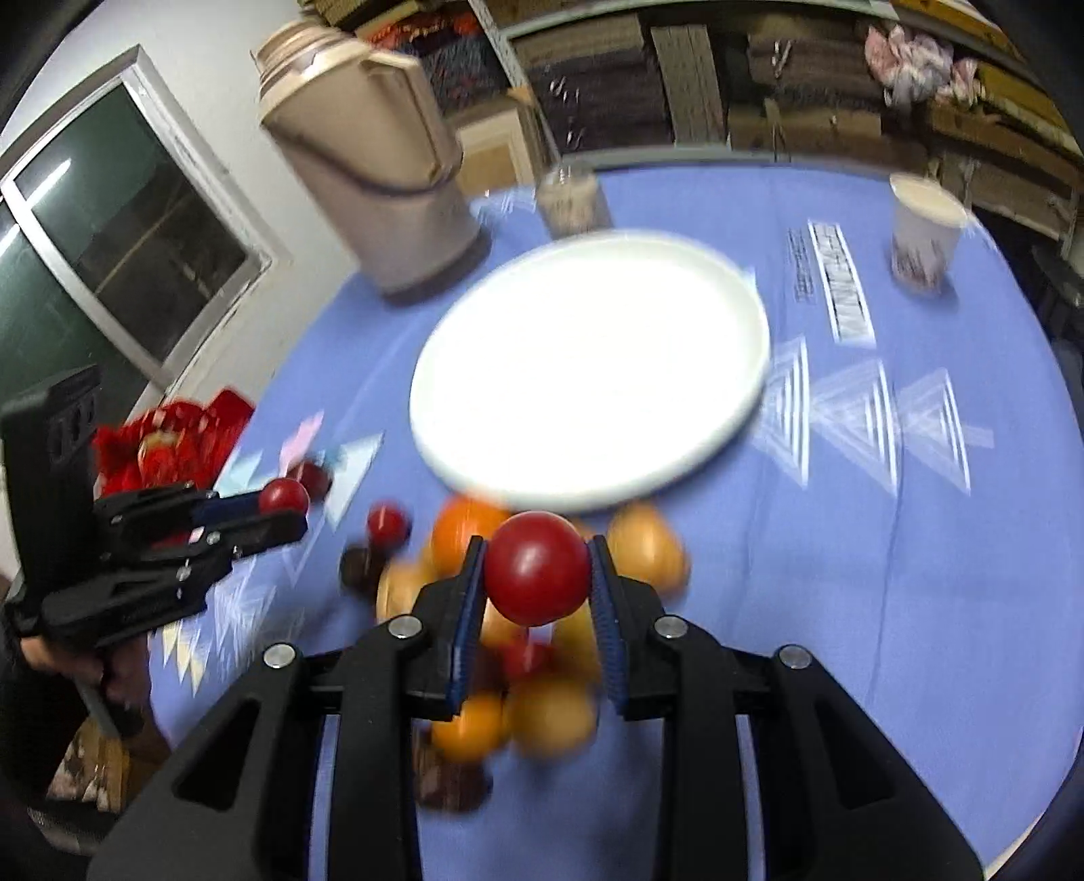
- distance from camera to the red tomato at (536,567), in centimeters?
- Around 10.2 centimeters.
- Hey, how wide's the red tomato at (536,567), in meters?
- Around 0.028 meters.
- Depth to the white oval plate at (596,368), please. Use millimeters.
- Around 295 millimeters.
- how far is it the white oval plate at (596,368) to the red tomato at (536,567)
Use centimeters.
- Around 21.6 centimeters.
